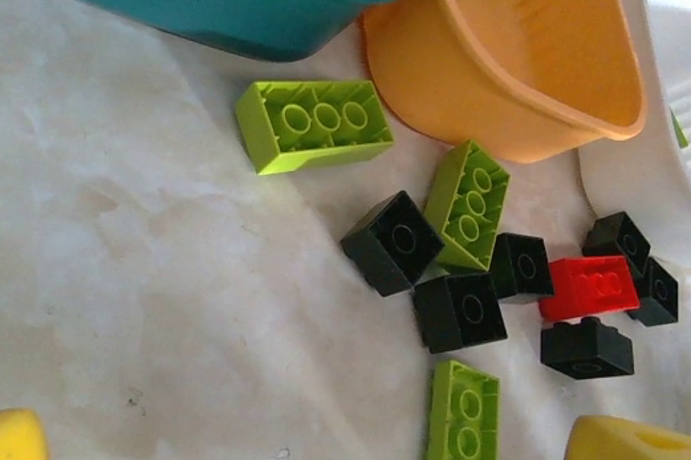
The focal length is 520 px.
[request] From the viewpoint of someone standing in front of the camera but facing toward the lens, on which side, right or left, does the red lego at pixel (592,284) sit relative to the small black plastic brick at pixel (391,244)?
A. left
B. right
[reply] A. left
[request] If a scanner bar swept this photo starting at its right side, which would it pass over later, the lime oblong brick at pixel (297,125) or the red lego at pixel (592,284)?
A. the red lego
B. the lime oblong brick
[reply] B. the lime oblong brick
